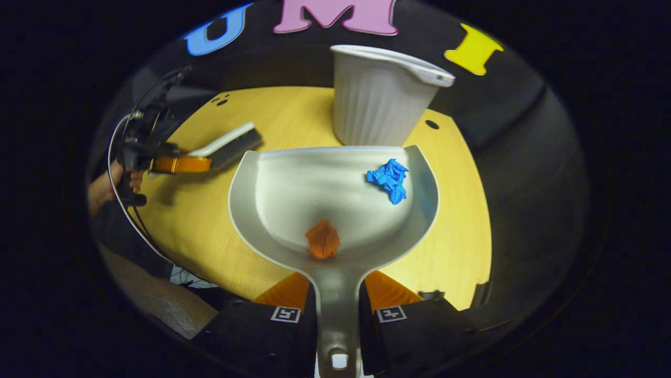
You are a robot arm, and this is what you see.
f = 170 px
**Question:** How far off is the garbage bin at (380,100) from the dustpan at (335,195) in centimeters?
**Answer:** 17.2

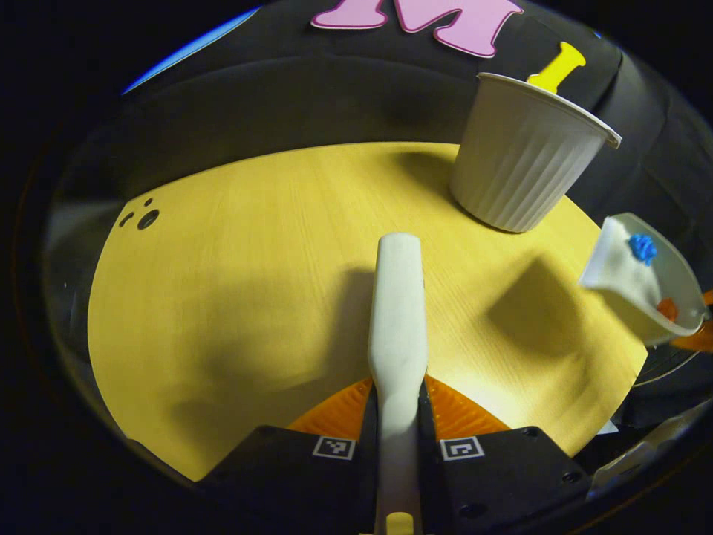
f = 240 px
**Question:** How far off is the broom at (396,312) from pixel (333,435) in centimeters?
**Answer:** 8.1

